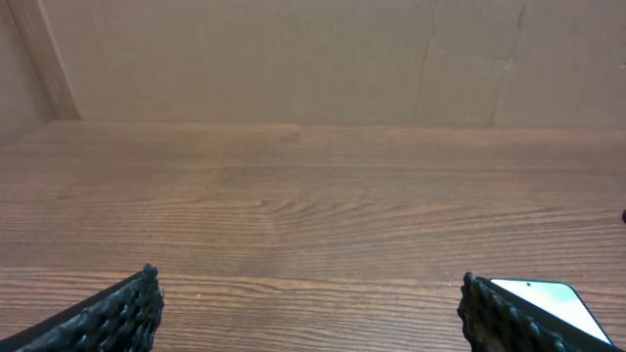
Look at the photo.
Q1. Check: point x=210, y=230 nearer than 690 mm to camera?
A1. yep

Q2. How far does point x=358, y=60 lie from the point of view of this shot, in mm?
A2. Estimated at 561 mm.

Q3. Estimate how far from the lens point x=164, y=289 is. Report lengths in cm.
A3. Looks like 29.5 cm.

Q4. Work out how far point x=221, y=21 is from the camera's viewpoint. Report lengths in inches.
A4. 21.1 in from the camera.

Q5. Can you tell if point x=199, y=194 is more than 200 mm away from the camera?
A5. yep

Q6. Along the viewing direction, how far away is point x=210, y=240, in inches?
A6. About 13.8 in.

